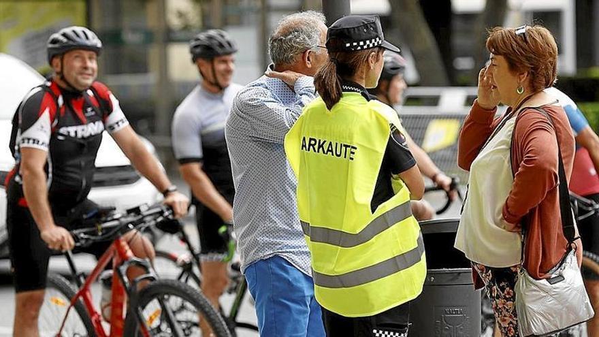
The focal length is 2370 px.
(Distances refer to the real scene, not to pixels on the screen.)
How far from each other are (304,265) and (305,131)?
1064 mm

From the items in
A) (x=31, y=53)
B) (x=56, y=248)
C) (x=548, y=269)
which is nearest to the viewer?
(x=548, y=269)

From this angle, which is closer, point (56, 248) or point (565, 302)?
point (565, 302)

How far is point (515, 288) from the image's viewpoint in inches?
322

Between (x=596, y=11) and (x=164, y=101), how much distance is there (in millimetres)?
10138

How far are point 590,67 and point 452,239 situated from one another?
34.3 meters

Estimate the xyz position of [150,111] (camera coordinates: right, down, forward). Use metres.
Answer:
(-2.43, -0.92, 38.53)

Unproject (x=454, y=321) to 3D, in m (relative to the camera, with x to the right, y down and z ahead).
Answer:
(0.58, 0.57, 8.83)

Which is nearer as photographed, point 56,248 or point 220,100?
point 56,248

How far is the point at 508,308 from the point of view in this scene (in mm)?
8297

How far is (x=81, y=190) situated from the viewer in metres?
11.9

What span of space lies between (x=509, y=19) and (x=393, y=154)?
3494 centimetres

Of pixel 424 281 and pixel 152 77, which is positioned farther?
pixel 152 77

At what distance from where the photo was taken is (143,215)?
11.5 metres

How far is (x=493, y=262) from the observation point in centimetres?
817

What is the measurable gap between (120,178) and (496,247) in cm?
1127

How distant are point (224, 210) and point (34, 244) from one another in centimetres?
152

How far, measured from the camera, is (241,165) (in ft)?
30.2

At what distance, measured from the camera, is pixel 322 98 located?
805 centimetres

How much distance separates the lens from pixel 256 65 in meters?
36.0

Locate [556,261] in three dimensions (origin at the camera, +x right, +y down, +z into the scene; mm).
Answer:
(876, 316, 8078)

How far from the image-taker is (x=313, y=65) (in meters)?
9.01

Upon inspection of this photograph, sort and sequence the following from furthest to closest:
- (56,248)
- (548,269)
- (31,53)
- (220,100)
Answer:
(31,53) > (220,100) > (56,248) > (548,269)
